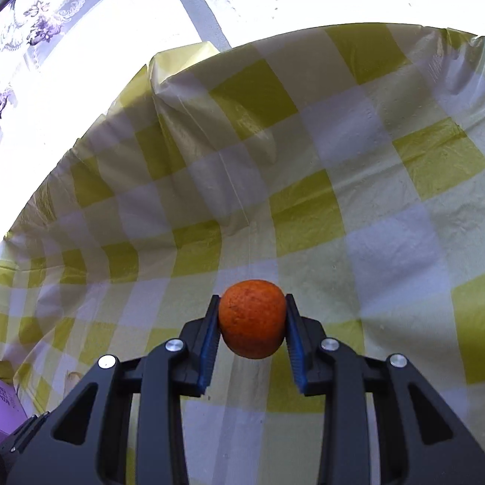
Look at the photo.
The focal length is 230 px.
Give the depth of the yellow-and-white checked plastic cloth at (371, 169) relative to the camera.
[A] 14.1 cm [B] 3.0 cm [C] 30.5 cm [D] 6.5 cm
[A]
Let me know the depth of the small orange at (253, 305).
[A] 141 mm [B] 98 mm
[B]
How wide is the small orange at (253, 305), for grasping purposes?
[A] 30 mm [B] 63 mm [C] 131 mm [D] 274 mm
[A]
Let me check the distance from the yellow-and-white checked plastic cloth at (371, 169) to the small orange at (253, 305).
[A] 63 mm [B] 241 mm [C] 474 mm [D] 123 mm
[D]
